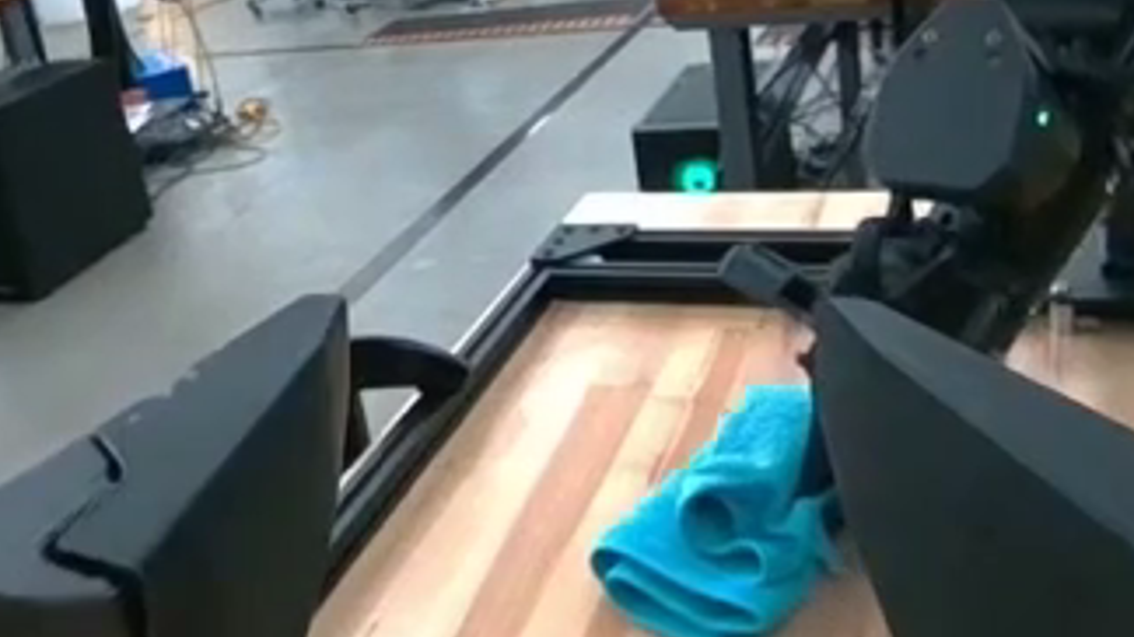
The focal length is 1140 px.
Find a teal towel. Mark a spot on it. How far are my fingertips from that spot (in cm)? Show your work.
Where the fingertips would meet: at (606, 354), depth ≈ 11.0 cm
Teal towel: at (722, 519), depth ≈ 47.1 cm
Forward = object depth - fingertip depth = 47.1 - 11.0 = 36.1 cm
Right of the fingertips ≈ 8.2 cm
Down from the fingertips ≈ 13.2 cm
Total distance = √(forward² + right² + down²) = √(36.1² + 8.2² + 13.2²) = 39.3 cm
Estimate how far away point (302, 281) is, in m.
2.978
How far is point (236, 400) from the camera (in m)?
0.079
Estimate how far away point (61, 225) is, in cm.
323.9
